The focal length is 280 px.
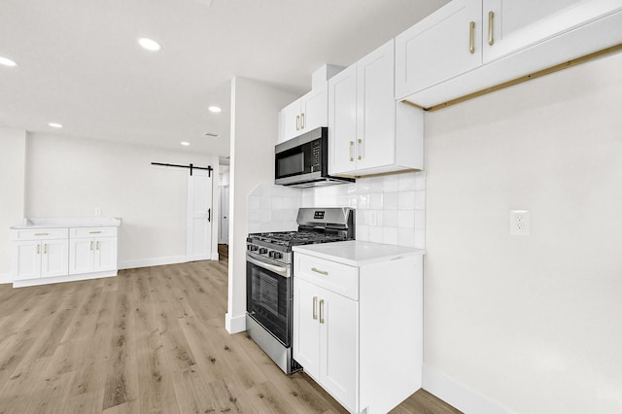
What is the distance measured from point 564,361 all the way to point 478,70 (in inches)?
55.4

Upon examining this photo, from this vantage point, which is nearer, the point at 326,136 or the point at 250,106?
the point at 326,136

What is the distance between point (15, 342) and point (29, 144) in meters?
3.82

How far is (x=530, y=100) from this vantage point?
1426mm

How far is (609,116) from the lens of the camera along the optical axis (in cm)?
119

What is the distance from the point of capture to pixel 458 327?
1.70 meters

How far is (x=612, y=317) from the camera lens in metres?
1.18

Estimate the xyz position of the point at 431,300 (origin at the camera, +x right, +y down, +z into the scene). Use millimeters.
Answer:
(792, 614, 1839)

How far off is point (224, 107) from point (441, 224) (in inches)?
116

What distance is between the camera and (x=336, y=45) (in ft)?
7.20

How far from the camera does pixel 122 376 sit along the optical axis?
6.48 ft

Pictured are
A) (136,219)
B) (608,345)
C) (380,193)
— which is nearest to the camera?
(608,345)

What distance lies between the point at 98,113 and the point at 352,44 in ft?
11.6

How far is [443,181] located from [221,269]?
15.4 ft

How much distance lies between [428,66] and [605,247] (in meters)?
1.16

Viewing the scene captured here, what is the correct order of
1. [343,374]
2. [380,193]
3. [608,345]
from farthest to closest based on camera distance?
[380,193]
[343,374]
[608,345]

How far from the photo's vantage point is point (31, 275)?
13.9 feet

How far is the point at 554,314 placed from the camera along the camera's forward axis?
1.33 metres

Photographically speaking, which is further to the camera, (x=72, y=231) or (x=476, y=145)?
(x=72, y=231)

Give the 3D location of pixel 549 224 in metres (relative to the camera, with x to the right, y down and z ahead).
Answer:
(1.15, 0.08, 1.35)

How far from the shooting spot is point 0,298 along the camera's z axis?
3.68 m

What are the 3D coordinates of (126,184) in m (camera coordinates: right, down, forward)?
(-3.59, -0.44, 5.48)
